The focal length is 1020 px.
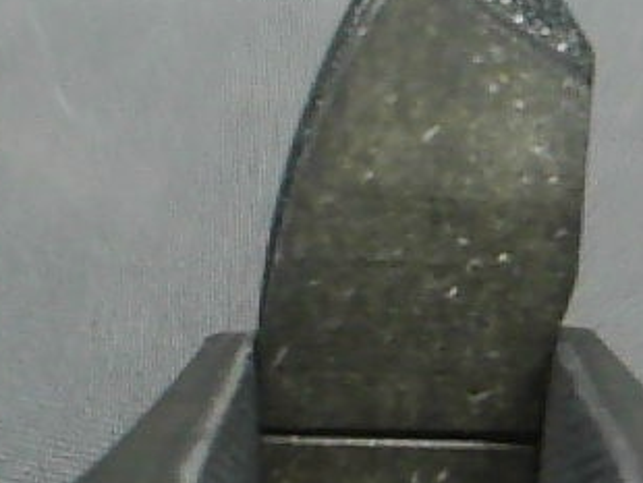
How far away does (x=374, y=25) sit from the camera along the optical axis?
0.109m

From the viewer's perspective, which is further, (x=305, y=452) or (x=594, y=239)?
(x=594, y=239)

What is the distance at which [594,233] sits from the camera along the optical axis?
1.069ft

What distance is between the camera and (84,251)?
1.217 feet

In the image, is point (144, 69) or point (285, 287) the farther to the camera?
point (144, 69)

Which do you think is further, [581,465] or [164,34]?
[164,34]

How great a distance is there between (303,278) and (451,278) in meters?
0.017

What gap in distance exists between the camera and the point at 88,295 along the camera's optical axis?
363 millimetres

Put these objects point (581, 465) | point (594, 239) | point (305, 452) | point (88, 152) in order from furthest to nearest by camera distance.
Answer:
point (88, 152), point (594, 239), point (305, 452), point (581, 465)

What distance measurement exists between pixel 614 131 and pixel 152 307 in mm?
167

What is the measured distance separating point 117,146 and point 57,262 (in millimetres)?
48

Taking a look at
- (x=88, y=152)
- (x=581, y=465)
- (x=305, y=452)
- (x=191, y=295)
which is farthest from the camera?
(x=88, y=152)

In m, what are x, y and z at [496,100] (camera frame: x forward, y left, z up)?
(0.110, -0.019, 0.015)

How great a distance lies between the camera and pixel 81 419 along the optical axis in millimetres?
344

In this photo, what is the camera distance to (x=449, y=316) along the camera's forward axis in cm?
11.6

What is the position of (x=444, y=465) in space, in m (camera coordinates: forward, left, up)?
(0.121, -0.014, -0.026)

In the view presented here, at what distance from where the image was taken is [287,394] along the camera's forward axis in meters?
0.120

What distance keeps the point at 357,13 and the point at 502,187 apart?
0.98 inches

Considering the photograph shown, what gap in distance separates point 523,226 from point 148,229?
26.9 centimetres

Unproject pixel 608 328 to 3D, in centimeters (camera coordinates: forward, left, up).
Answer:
(31.2, -8.8, -2.7)

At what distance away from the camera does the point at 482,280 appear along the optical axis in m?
0.115

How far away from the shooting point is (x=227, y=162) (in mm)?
372
